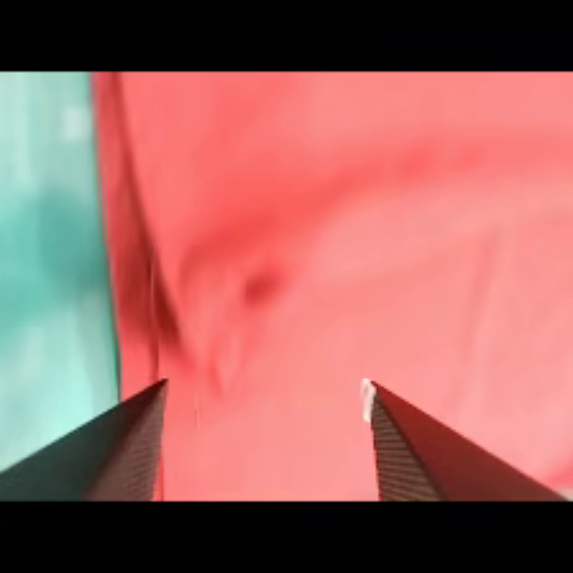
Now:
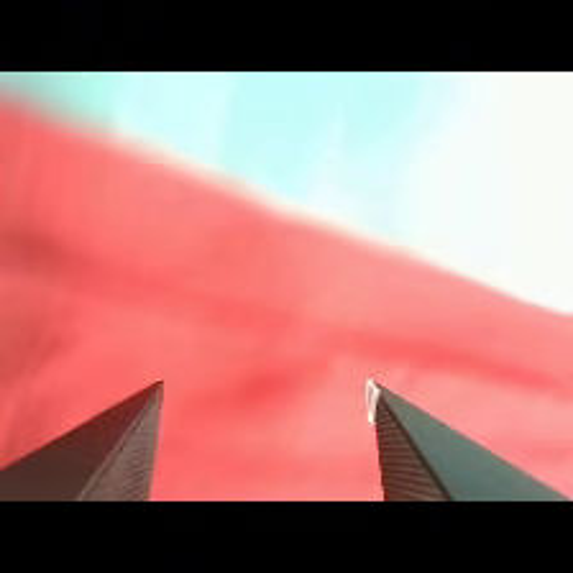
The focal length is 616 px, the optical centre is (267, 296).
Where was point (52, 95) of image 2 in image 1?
out of view
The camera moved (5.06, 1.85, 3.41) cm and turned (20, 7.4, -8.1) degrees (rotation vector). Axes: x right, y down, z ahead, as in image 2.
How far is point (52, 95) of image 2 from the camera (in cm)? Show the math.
Same point in image 1: out of view, so can't triangulate
Estimated depth ≈ 18.8 cm
